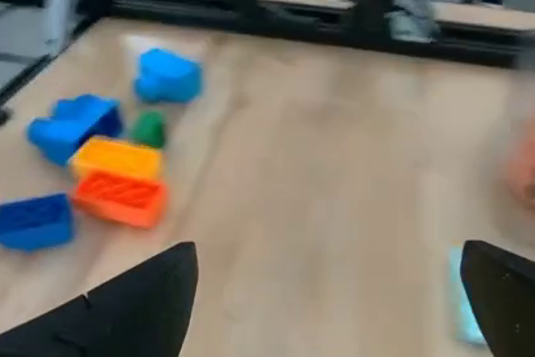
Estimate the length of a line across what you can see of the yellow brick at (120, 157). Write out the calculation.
Actual size ≈ 7.2 cm
Endpoints: (71, 156), (160, 158)
Size in pixels = √((160 - 71)² + (158 - 156)²) = 89 px
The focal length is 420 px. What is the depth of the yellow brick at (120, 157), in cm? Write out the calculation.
Depth = focal length · actual size / size in pixels = 420 · 7.2 / 89 = 34.0 cm
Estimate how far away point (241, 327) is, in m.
0.271
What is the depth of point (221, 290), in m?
0.289
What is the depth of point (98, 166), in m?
0.331
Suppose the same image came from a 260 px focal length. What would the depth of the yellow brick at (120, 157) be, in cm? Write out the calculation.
Depth = focal length · actual size / size in pixels = 260 · 7.2 / 89 = 21.0 cm
